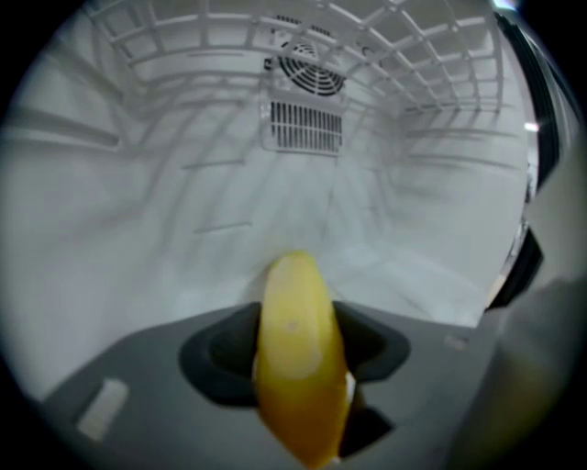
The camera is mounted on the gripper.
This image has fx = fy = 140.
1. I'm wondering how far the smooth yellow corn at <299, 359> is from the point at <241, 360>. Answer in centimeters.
3.4 centimeters
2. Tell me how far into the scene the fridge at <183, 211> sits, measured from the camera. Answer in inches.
3.8 inches
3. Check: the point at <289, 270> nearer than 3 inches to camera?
no
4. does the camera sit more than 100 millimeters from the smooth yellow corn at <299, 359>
no
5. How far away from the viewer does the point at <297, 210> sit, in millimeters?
141 millimeters
